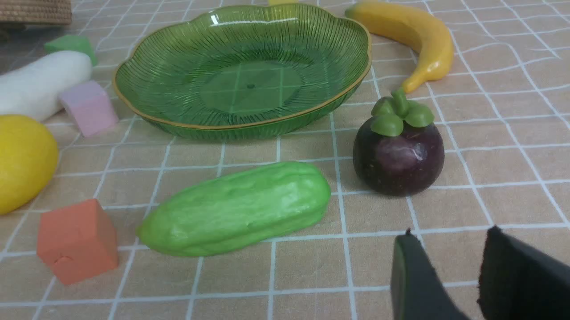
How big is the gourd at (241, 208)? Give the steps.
Actual span ≈ 12.4 cm
Edge pixels: (139, 238), (328, 184)
Apparent span = sqrt((328 - 139)^2 + (238 - 184)^2) = 197 px
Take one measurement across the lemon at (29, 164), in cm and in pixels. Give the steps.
Actual span ≈ 6.5 cm
Edge pixels: (29, 117), (29, 200)
Apparent span = 200 - 117 = 83 px
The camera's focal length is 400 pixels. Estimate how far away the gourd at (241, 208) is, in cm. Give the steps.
Depth = focal length * actual span / apparent span = 400 * 12.4 / 197 = 25.2 cm
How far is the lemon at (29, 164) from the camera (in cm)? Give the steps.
Depth = focal length * actual span / apparent span = 400 * 6.5 / 83 = 31.3 cm
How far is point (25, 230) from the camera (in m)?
0.301
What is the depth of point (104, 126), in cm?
39.1
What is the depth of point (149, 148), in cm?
36.0
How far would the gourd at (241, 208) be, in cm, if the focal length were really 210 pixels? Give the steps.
Depth = focal length * actual span / apparent span = 210 * 12.4 / 197 = 13.2 cm
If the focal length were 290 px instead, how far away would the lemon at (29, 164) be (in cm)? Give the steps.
Depth = focal length * actual span / apparent span = 290 * 6.5 / 83 = 22.7 cm
